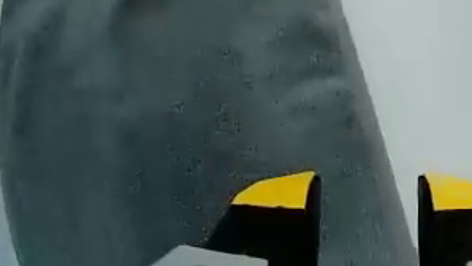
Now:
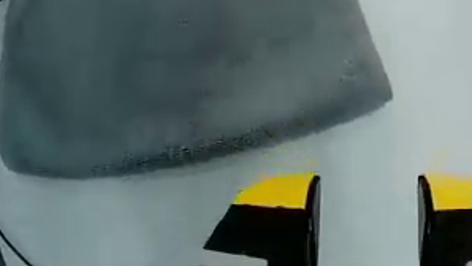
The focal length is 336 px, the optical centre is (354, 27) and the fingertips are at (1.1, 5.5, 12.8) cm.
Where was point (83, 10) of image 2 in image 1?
[73, 164]
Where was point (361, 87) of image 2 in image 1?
out of view
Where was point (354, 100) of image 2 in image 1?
out of view
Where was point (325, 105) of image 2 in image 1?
out of view
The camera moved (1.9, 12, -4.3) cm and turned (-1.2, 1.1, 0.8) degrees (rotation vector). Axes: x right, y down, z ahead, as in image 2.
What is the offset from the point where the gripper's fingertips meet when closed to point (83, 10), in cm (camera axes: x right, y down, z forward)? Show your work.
Same point in image 1: (73, 164)
Lens distortion: too large to triangulate
Depth by eye ~ 21.2 cm
Right of the camera ~ -22.7 cm
Down from the camera ~ -1.5 cm
From the fingertips = (right, down, depth) - fingertips = (-22.7, -1.5, 21.2) - (1.1, 5.5, 12.8) = (-23.8, -7.0, 8.4) cm
Is that point where the fingertips would close? no
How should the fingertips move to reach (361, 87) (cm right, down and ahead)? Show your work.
Same point in image 1: out of view, so can't triangulate
Depth by eye ~ 21.4 cm
Right of the camera = (x - centre x) * depth / focal length = (361 - 354) * 21.4 / 336 = 0.4 cm
Down from the camera = (y - centre y) * depth / focal length = (87 - 27) * 21.4 / 336 = 3.8 cm
From the fingertips = (right, down, depth) - fingertips = (0.4, 3.8, 21.4) - (1.1, 5.5, 12.8) = (-0.7, -1.7, 8.6) cm
Is that point where the fingertips would close? no
